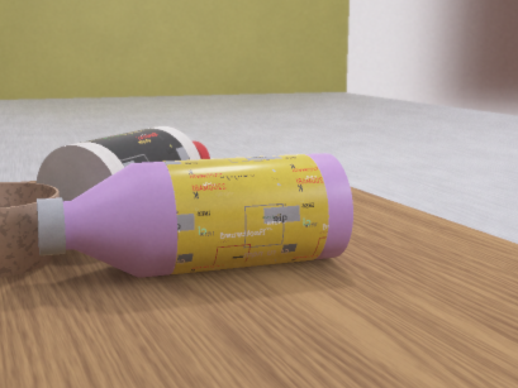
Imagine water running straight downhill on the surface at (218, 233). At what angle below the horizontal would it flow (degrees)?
86
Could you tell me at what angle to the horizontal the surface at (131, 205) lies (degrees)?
63
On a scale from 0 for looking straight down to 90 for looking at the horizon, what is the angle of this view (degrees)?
77
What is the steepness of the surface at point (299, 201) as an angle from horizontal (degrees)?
69
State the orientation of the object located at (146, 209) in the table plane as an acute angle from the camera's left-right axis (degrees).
20
